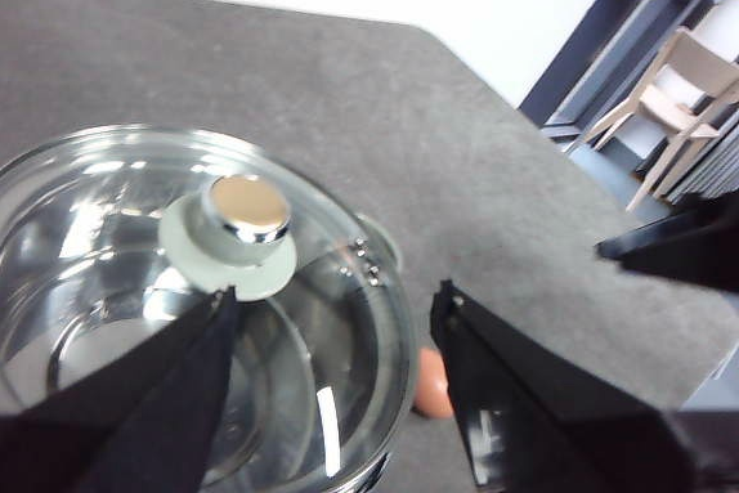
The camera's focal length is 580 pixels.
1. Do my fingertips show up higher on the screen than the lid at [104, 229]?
no
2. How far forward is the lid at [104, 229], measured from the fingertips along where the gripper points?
20.4 centimetres
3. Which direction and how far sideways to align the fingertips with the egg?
right 1.6 centimetres
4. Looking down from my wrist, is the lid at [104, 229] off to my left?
yes
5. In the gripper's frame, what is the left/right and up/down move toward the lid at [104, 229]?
left 13.9 centimetres, down 7.6 centimetres
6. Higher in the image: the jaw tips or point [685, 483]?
the jaw tips
